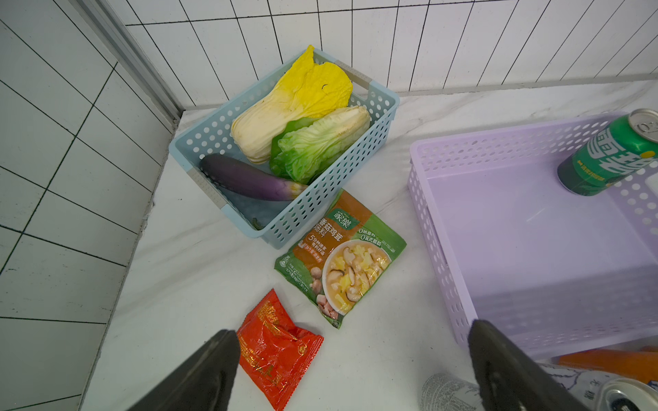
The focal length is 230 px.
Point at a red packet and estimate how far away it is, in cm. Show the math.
Location: (279, 347)
Endpoints: (244, 320), (302, 376)
Size in the image = √((302 - 244)² + (376 - 320)²) = 81 px
Physical size ≈ 9.2 cm
Distance = focal length · physical size / size in the image = 230 · 9.2 / 81 = 26.1 cm
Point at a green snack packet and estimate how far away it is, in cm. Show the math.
Location: (337, 261)
Endpoints: (306, 295), (378, 217)
Size in the image = √((378 - 306)² + (295 - 217)²) = 106 px
Physical size ≈ 14.3 cm
Distance = focal length · physical size / size in the image = 230 · 14.3 / 106 = 31.0 cm
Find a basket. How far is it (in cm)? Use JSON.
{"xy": [545, 257], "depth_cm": 32.6}
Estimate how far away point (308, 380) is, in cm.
27.3
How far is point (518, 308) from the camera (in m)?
0.300
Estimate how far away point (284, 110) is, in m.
0.358
